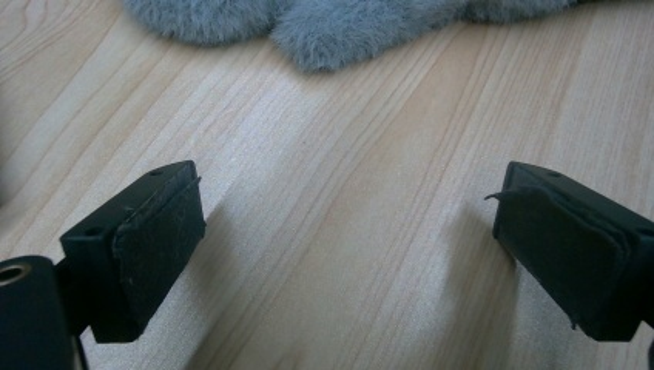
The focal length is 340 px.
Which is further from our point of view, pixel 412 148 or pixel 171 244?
pixel 412 148

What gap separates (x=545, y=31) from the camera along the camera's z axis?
0.13 m

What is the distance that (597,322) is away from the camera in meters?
0.06

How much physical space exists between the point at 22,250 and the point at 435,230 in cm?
11.9

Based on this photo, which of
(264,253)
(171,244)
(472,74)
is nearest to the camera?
(171,244)

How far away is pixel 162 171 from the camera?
0.08 metres

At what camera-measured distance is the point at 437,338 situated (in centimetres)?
8.7

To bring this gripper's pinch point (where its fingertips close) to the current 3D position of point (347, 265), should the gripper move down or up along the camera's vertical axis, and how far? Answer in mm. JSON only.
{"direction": "down", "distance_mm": 21}

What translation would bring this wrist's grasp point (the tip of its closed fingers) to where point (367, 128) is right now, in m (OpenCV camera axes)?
(0.004, -0.021, 0.001)

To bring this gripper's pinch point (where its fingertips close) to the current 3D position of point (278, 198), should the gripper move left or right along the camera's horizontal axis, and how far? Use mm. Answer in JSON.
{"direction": "left", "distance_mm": 25}

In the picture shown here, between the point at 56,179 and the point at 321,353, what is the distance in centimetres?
9.6

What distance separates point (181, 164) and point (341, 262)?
0.163 ft

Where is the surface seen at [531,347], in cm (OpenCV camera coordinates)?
(5.3, 4.2, 8.7)

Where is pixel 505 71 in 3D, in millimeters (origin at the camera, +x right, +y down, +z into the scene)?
(66, -42, 124)

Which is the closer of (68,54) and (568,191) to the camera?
(568,191)

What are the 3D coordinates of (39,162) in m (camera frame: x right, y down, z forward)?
(-0.092, -0.007, 0.106)

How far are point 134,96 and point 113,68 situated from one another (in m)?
0.02

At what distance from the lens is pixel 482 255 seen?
96mm

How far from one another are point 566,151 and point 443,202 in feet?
0.16

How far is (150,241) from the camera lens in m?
0.06

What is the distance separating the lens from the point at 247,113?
0.376 feet

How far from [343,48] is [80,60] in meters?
0.10

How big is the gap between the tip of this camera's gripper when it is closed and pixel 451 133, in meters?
0.04

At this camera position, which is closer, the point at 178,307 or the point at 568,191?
the point at 568,191

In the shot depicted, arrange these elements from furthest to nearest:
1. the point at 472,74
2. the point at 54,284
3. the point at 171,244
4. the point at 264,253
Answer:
the point at 472,74, the point at 264,253, the point at 171,244, the point at 54,284

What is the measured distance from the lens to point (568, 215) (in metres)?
0.07

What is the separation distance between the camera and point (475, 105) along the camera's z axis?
11.8 cm
